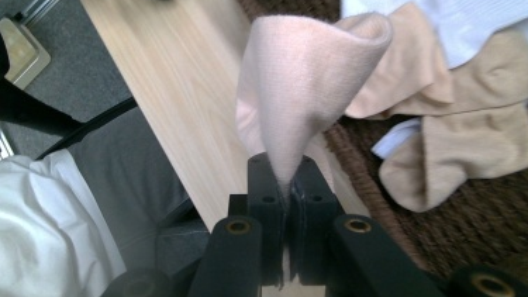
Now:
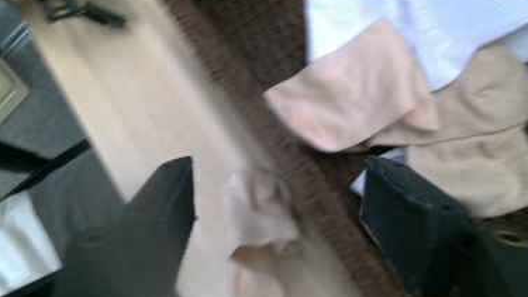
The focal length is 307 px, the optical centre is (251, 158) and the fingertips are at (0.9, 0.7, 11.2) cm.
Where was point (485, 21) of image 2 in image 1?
[503, 8]
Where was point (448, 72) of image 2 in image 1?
[465, 52]
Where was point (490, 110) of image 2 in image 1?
[499, 87]
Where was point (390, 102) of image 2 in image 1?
[411, 77]
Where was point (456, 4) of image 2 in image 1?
out of view
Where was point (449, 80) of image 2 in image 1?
[466, 60]
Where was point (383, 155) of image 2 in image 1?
[401, 124]
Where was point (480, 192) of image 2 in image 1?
[483, 156]
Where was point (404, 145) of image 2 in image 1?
[421, 115]
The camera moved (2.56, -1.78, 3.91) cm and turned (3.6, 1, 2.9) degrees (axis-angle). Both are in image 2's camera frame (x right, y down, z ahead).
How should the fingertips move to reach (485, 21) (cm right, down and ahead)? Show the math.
In image 1: (503, 8)
Lens distortion: small
Without the rotation = (503, 8) rotated by (-3.6, -1, -2.9) degrees = (480, 21)
Disparity in x = 480 - 485 = -5 px, too small to triangulate
Depth ~ 21.8 cm
Right of the camera ~ 16.8 cm
Down from the camera ~ -9.8 cm
From the fingertips = (right, down, depth) - fingertips = (16.8, -9.8, 21.8) - (0.9, 0.7, 11.2) = (15.9, -10.5, 10.6) cm
Is that point where the fingertips would close? no
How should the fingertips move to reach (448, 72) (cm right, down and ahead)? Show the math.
In image 1: (465, 52)
Lens distortion: small
Without the rotation = (465, 52) rotated by (-3.6, -1, -2.9) degrees = (448, 64)
Disparity in y = 64 - 72 = -8 px, too small to triangulate
Depth ~ 22.2 cm
Right of the camera ~ 14.4 cm
Down from the camera ~ -6.3 cm
From the fingertips = (right, down, depth) - fingertips = (14.4, -6.3, 22.2) - (0.9, 0.7, 11.2) = (13.5, -7.0, 11.0) cm
Is that point where the fingertips would close? no
